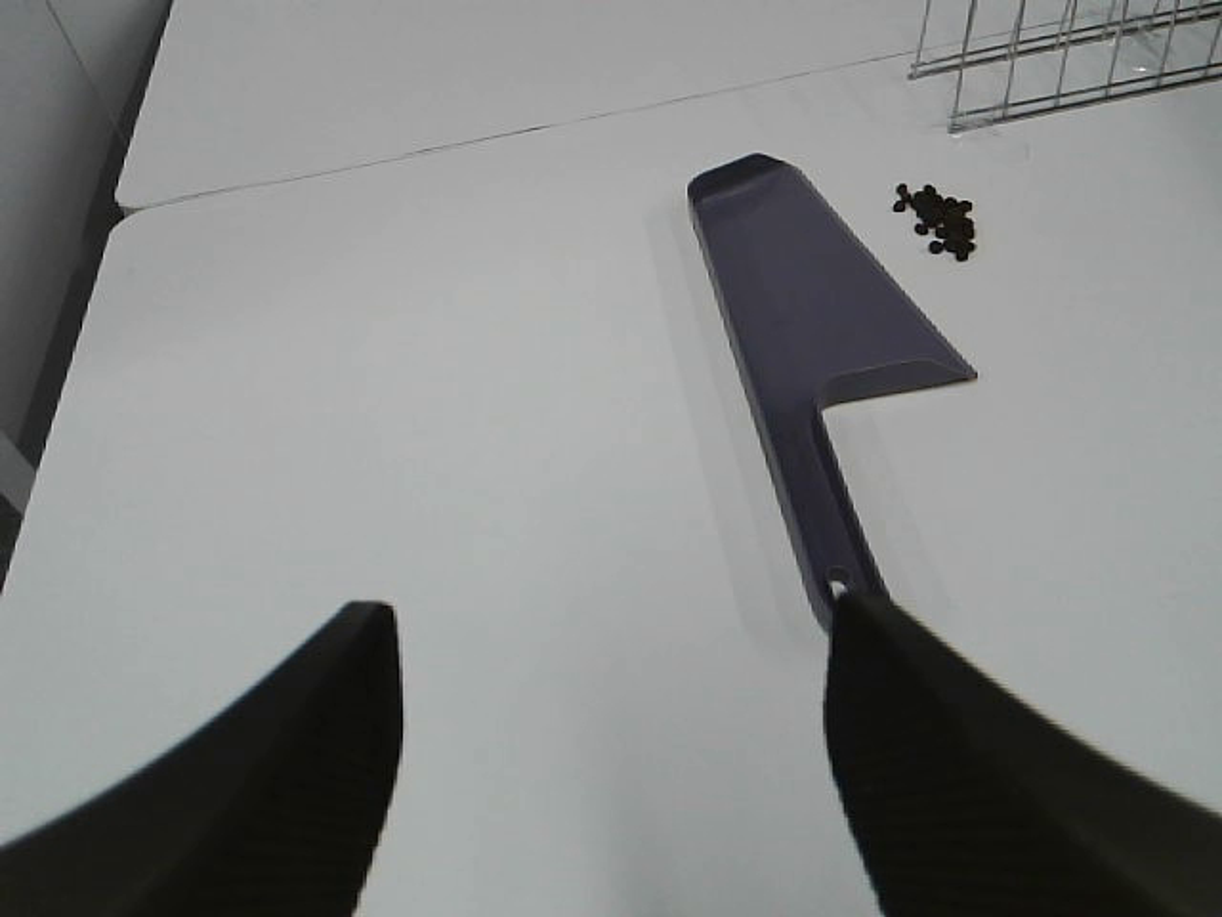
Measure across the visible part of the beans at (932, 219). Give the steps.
Real span ~ 5.2 cm
Edges: (894, 203), (974, 238)
Span in pixels = sqrt((974 - 894)**2 + (238 - 203)**2) = 87 px
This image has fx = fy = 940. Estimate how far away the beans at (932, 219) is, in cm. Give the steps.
Distance = focal length * real span / span in pixels = 940 * 5.2 / 87 = 56.2 cm
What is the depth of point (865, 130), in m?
0.63
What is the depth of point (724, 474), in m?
0.46
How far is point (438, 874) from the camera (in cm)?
35.8
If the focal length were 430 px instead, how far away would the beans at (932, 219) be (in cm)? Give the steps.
Distance = focal length * real span / span in pixels = 430 * 5.2 / 87 = 25.7 cm
